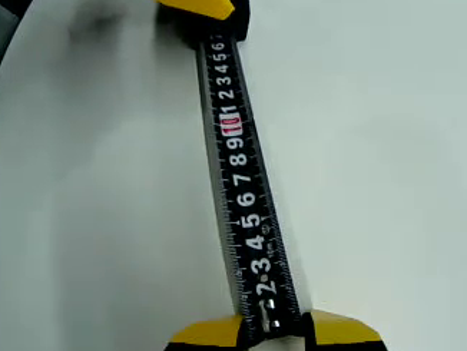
Q1. Jaw opening for the black tape measure? I need it in inches.
A1. 0.9 inches

Q2. distance camera the black tape measure
I need it in inches.
A2. 4.8 inches

